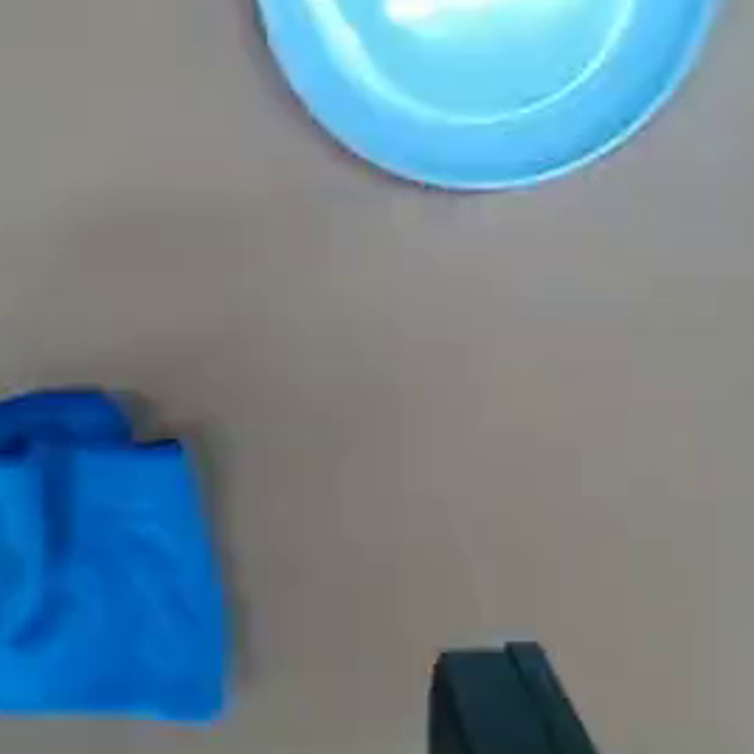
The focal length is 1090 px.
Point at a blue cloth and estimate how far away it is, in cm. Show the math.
Location: (94, 595)
Endpoints: (97, 392), (97, 713)
Size in the image = 713 - 392 = 321 px
Physical size ≈ 15.6 cm
Depth = focal length · physical size / size in the image = 1090 · 15.6 / 321 = 53.0 cm
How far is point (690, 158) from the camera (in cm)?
50.3
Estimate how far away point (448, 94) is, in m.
0.49
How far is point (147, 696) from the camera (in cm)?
52.8
